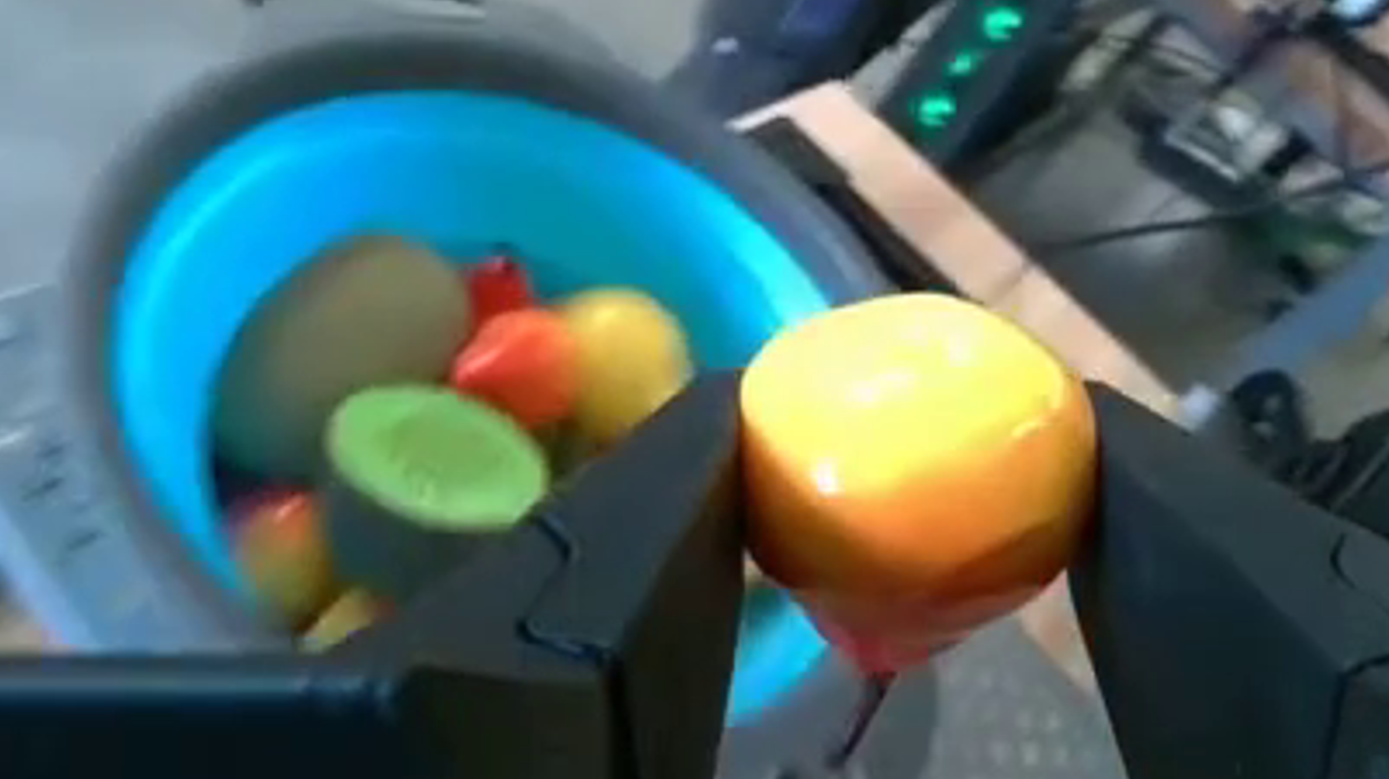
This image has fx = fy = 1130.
> Looking at the small orange fruit, how wide is it?
[1] 0.052 metres
[2] 0.030 metres
[3] 0.090 metres
2
> Can you tell how far the small orange fruit is from the camera?
[1] 0.044 metres
[2] 0.169 metres
[3] 0.086 metres
[4] 0.023 metres
3
